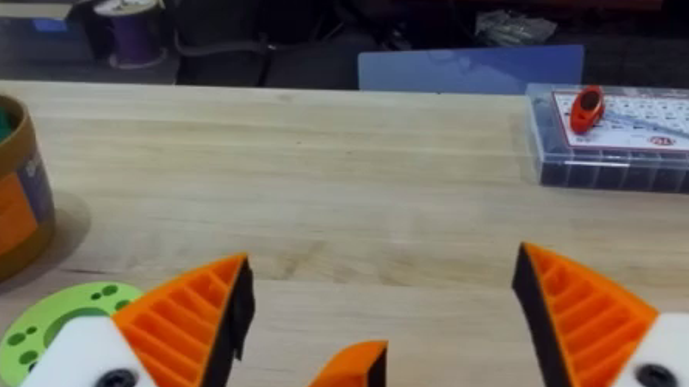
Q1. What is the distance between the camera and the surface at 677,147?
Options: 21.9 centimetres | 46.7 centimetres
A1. 46.7 centimetres

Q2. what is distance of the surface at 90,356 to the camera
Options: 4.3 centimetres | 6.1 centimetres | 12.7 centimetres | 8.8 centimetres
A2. 12.7 centimetres

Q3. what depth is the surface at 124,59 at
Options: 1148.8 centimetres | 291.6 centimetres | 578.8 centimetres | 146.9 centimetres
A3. 291.6 centimetres

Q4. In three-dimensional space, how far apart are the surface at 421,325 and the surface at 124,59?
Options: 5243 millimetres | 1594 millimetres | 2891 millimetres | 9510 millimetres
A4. 2891 millimetres

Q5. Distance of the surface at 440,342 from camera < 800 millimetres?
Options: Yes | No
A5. Yes

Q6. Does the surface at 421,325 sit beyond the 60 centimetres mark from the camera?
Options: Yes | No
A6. No

